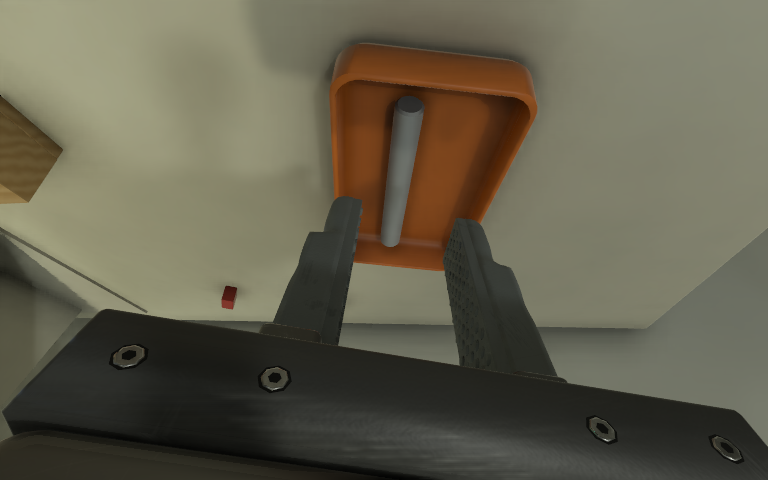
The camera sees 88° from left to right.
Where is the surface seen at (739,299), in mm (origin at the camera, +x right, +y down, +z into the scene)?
(388, 65, 432)

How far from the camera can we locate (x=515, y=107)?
17.8cm

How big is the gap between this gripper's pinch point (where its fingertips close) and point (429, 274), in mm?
197

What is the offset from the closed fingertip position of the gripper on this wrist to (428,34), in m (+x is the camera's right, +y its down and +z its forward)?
(0.010, -0.080, 0.008)

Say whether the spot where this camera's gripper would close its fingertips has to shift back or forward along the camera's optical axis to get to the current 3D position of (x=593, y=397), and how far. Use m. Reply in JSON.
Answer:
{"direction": "back", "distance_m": 0.086}

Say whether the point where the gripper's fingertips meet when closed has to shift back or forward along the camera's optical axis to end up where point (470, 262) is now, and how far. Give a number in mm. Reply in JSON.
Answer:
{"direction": "back", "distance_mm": 31}

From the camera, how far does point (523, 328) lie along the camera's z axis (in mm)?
98

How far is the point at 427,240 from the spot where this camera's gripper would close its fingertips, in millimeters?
139

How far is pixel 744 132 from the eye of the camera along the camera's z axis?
191 millimetres

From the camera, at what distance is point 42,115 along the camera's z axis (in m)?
0.215

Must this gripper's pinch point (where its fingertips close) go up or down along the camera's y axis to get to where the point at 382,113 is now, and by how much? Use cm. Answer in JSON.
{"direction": "up", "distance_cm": 5.8}

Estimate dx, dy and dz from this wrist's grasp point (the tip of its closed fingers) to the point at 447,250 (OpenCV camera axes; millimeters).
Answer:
(16, 8, -3)

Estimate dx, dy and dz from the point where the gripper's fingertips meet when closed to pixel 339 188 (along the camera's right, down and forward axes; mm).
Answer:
(-32, -24, 60)

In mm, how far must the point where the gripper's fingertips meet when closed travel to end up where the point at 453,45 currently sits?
81

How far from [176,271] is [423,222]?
0.830 feet

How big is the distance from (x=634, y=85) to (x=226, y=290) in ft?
1.203

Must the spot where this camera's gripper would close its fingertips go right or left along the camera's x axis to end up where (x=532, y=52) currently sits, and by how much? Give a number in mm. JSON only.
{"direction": "right", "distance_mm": 54}

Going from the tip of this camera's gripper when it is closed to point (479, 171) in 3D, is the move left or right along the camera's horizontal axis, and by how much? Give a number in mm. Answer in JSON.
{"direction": "right", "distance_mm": 46}

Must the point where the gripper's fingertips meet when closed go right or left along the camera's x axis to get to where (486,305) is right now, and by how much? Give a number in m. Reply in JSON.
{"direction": "right", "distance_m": 0.019}

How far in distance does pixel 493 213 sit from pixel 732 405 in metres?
0.341
